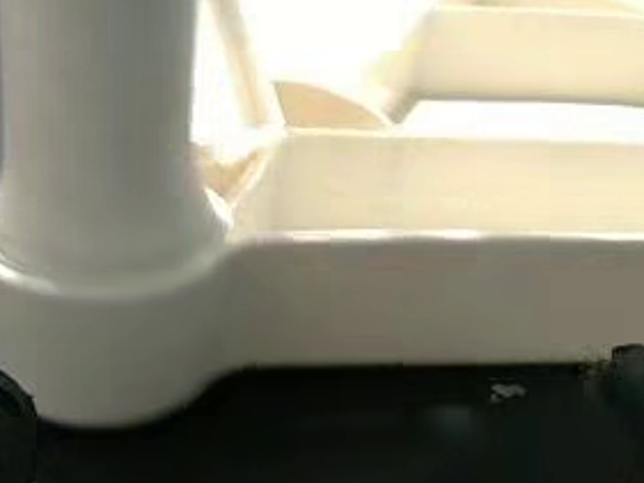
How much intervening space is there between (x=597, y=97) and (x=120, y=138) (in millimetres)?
228

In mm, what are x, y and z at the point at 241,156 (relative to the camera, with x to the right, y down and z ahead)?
(-19, -19, 214)

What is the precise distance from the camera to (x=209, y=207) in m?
0.17

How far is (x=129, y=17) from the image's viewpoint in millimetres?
145

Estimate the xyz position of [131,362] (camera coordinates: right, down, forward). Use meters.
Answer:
(-0.037, 0.023, 0.176)

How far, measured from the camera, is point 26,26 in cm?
14.6

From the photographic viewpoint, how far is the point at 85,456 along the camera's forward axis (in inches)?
7.62

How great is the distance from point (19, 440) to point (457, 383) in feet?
0.46

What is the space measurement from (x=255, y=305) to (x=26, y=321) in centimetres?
4.2

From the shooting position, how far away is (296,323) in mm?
179

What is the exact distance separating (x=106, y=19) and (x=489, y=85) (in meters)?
0.20

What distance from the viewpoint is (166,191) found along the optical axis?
0.16 meters

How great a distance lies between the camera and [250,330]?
18.0 cm

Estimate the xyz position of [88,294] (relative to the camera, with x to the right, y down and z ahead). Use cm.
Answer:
(-4.2, 0.9, 16.5)

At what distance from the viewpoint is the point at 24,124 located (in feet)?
0.51

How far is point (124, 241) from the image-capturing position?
6.46 inches

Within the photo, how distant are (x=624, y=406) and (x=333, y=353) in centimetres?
9.0

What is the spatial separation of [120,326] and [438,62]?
0.18 m
